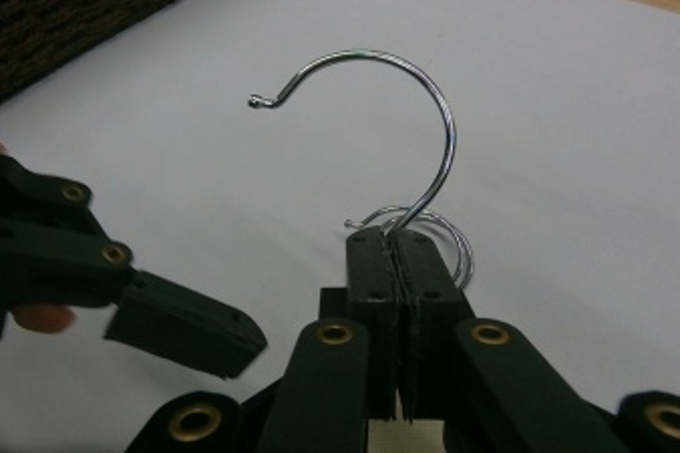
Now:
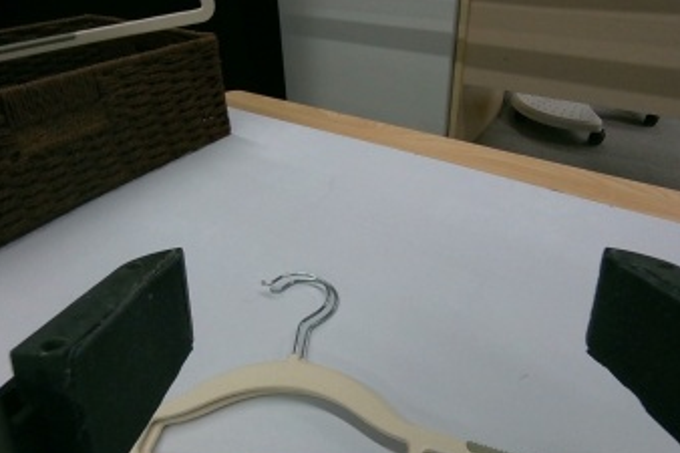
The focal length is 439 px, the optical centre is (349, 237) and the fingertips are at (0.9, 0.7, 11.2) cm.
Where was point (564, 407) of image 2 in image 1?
out of view
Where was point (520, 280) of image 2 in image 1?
out of view
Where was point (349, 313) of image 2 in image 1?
[487, 282]
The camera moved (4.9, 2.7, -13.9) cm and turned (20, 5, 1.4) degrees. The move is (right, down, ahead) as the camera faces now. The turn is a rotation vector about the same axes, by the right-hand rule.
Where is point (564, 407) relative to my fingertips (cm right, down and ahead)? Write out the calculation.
Match in image 1: out of view, so can't triangulate
Estimated depth ≈ 24.5 cm
Right of the camera ≈ 12.1 cm
Down from the camera ≈ 9.6 cm
Offset = (right, down, depth) - fingertips = (12.1, 9.6, 24.5) - (0.9, 0.7, 11.2) = (11.2, 8.9, 13.3) cm
Is that point where the fingertips would close? no
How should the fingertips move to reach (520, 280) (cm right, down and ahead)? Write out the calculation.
Match in image 1: out of view, so can't triangulate
Estimated depth ≈ 32.7 cm
Right of the camera = (x - centre x) × depth / focal length = (520 - 349) × 32.7 / 439 = 12.7 cm
Down from the camera = (y - centre y) × depth / focal length = (280 - 237) × 32.7 / 439 = 3.2 cm
Offset = (right, down, depth) - fingertips = (12.7, 3.2, 32.7) - (0.9, 0.7, 11.2) = (11.8, 2.5, 21.5) cm
Is that point where the fingertips would close? no
